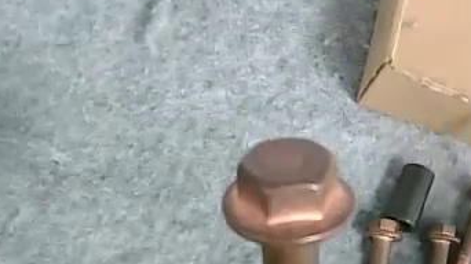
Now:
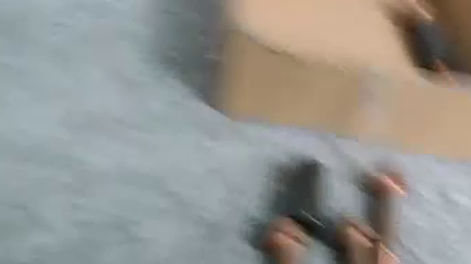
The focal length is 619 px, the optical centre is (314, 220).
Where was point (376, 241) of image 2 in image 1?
[457, 245]
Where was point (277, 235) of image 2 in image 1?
[378, 225]
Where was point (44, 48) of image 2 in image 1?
[226, 28]
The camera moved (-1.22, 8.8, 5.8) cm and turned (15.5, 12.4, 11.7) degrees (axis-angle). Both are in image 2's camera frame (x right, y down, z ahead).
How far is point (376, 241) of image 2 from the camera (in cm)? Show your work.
Same point in image 1: (457, 245)
Lens distortion: small
Corrected for the turn = (457, 245) rotated by (-15.5, -12.4, -11.7) degrees = (343, 398)
Shift in y = 398 - 241 = 157 px
Pixels from centre = 398 - 220 = 178 px
Depth = (focal length * move down - pixels from centre * move ahead) / shift = (619 * 8.8 - 178 * 5.8) / 157 = (5447.2 - 1032.4) / 157 = 4414.8 / 157 = 28.1 cm
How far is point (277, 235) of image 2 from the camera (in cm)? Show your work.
Same point in image 1: (378, 225)
Lens distortion: small
Corrected for the turn = (378, 225) rotated by (-15.5, -12.4, -11.7) degrees = (261, 397)
Shift in y = 397 - 235 = 162 px
Pixels from centre = 397 - 220 = 177 px
Depth = (focal length * move down - pixels from centre * move ahead) / shift = (619 * 8.8 - 177 * 5.8) / 162 = (5447.2 - 1026.6) / 162 = 4420.6 / 162 = 27.3 cm
